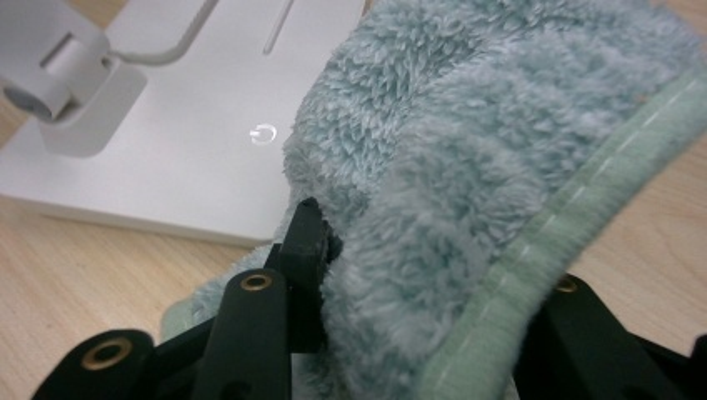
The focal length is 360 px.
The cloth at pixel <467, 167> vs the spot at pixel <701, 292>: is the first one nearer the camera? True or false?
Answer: true
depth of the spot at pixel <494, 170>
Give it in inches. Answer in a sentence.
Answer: In this image, the depth of the spot at pixel <494, 170> is roughly 2.5 inches.
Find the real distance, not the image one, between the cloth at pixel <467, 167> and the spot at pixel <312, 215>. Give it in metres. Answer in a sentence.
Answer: Taking depth into account, the cloth at pixel <467, 167> and the spot at pixel <312, 215> are 0.040 metres apart.
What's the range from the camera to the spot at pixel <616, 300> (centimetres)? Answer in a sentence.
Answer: The spot at pixel <616, 300> is at a depth of 12.0 centimetres.
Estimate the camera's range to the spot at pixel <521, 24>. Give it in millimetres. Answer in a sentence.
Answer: The spot at pixel <521, 24> has a depth from the camera of 76 millimetres.
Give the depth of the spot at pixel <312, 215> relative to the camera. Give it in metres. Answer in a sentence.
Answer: The z-distance from the camera to the spot at pixel <312, 215> is 0.091 metres.
